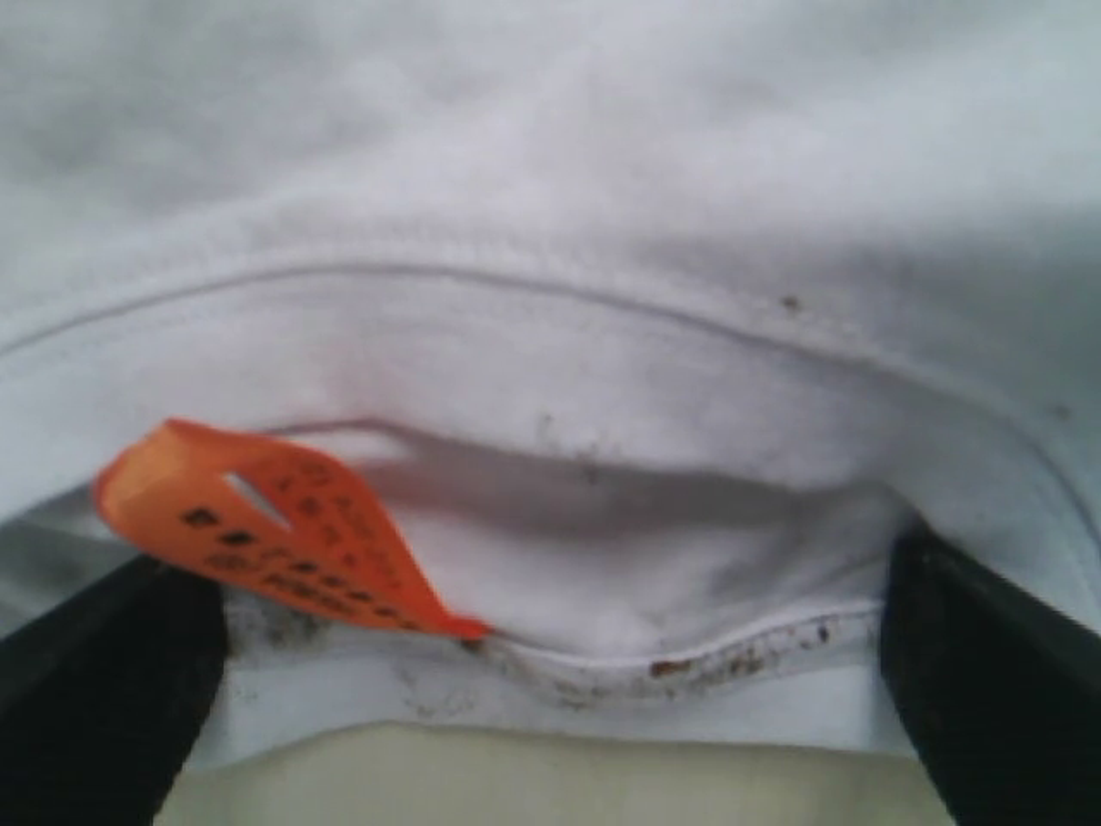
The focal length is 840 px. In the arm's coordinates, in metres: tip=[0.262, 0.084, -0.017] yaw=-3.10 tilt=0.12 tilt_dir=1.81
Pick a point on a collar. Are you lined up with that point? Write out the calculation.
Collar: pixel (568, 345)
Spot straight below the gripper: (559, 600)
Gap right in the picture: about 0.001 m
Gap up in the picture: about 0.042 m
Picture right, in the arm's axes = (cos(yaw), sin(yaw)) = (cos(-3.10), sin(-3.10)) = (-0.999, -0.042)
Picture up, in the arm's axes = (-sin(yaw), cos(yaw)) = (0.042, -0.999)
Move = gap right * picture right + gap up * picture up = 0.001 * (-0.999, -0.042) + 0.042 * (0.042, -0.999) = (0.001, -0.042) m
New position = tip + move = (0.262, 0.084) + (0.001, -0.042) = (0.263, 0.042) m
Distance to move = sqrt(0.001^2 + (-0.042)^2) = 0.042 m
Lined up (within 0.02 m)? 0.042 >= 0.02, so no
